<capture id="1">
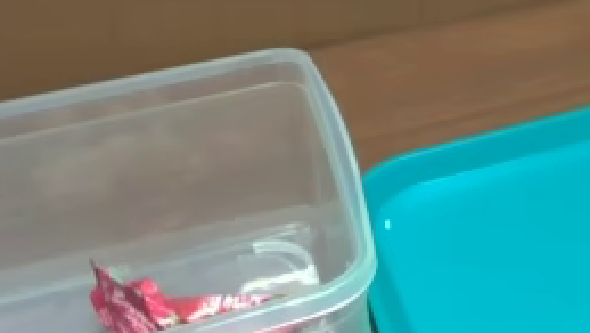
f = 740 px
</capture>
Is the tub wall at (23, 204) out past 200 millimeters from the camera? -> Yes.
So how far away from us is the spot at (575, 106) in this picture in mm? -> 471 millimeters.
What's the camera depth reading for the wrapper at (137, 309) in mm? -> 370 millimeters.
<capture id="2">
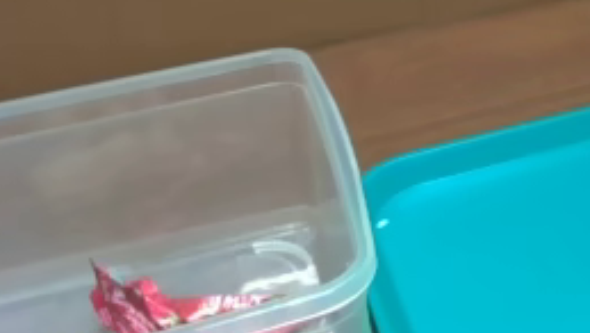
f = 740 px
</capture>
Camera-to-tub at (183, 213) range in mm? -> 401 millimeters.
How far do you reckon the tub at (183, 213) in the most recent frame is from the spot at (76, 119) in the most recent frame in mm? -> 71 millimeters.
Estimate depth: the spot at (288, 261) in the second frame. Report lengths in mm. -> 388 millimeters.
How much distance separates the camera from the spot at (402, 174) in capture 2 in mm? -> 421 millimeters.
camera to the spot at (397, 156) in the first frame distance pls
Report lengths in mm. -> 463 millimeters.
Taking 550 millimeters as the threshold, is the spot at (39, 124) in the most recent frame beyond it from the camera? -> No.
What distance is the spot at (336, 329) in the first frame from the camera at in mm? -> 224 millimeters.
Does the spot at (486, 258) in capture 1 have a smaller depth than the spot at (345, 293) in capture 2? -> No.
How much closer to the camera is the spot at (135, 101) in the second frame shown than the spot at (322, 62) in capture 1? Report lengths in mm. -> 232 millimeters.
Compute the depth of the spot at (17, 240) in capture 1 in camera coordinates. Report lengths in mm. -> 400 millimeters.
